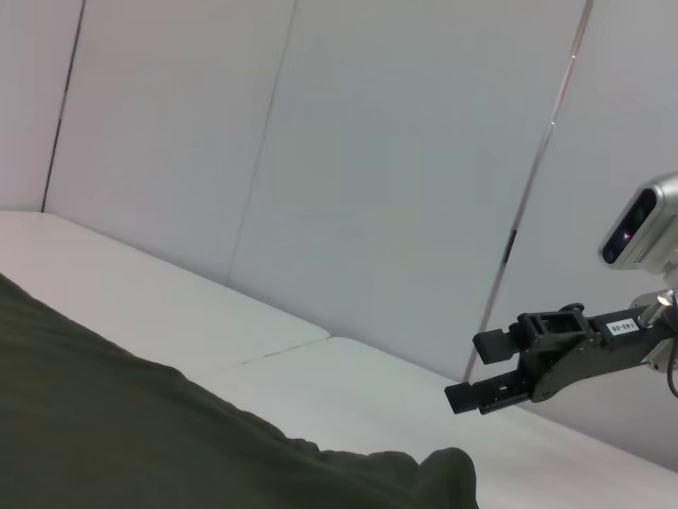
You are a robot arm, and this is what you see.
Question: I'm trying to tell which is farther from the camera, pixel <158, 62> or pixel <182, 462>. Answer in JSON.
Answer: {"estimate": "pixel <158, 62>"}

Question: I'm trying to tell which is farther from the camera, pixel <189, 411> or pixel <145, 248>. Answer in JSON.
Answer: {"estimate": "pixel <145, 248>"}

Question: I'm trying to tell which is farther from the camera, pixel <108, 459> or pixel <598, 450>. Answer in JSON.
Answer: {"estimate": "pixel <598, 450>"}

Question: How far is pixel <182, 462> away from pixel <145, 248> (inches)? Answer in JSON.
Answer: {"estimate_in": 25.2}

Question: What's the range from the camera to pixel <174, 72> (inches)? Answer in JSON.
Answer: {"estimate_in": 39.6}

